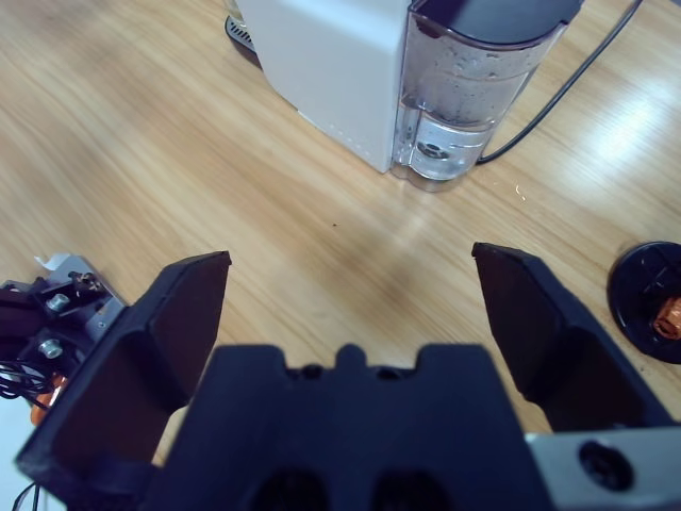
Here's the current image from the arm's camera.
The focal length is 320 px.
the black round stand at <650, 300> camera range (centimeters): 27.2
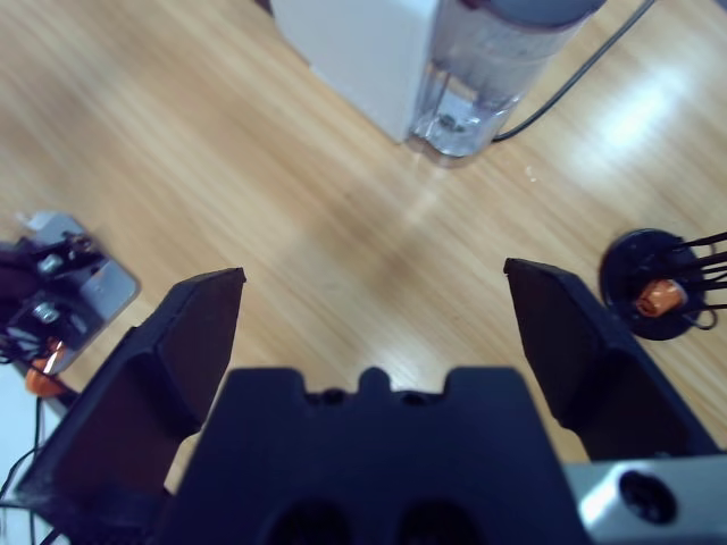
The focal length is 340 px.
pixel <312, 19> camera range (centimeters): 28.1
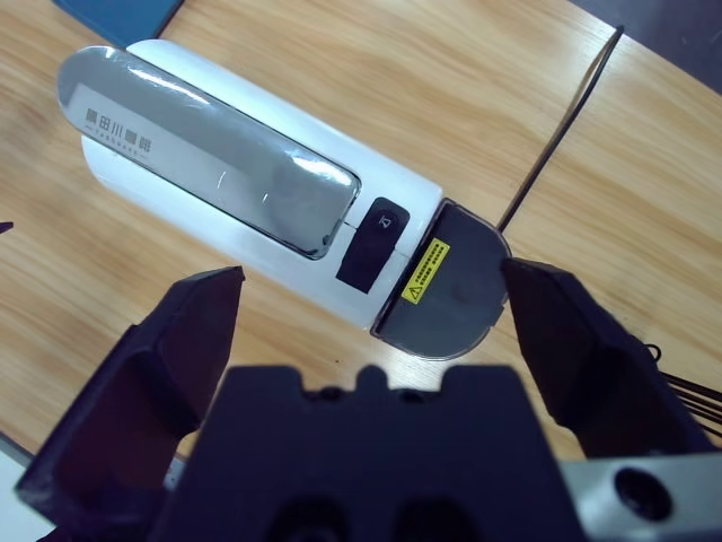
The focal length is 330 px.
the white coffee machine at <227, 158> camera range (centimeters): 17.1
